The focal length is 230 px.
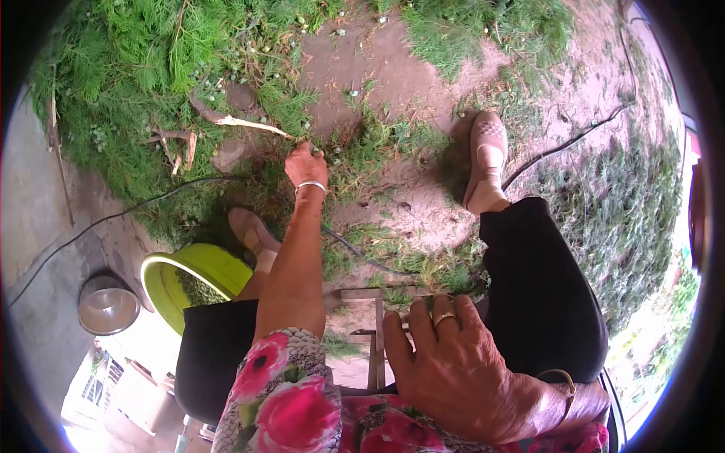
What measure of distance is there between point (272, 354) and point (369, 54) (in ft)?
1.679

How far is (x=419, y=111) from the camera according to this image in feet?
1.406

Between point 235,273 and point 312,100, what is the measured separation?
0.451 metres

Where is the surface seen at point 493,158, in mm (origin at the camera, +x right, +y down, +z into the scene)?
(285, -119, 397)

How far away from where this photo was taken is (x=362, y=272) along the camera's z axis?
1.995ft

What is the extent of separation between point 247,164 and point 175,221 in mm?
346

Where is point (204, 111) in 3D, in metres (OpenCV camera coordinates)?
(-0.293, -0.210, 0.355)

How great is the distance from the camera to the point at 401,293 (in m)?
0.600

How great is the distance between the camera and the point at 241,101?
0.437m

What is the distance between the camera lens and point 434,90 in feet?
1.333

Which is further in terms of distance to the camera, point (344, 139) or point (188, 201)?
point (188, 201)

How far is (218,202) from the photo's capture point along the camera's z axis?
22.03 inches

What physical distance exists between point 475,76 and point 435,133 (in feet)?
0.544

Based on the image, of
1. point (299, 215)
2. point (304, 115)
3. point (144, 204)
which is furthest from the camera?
point (144, 204)

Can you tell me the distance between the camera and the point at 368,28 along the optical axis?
357 mm

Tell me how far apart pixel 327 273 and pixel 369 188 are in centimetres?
26.1

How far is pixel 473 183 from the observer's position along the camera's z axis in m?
0.433

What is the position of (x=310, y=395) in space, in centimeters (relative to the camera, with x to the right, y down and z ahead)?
(-3.6, 15.1, 15.2)

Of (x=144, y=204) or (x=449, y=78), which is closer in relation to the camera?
(x=449, y=78)

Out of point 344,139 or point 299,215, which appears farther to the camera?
point 344,139

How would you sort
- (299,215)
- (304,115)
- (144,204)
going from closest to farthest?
(299,215) < (304,115) < (144,204)

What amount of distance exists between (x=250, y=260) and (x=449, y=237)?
55.0 centimetres

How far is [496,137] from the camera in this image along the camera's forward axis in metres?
0.387
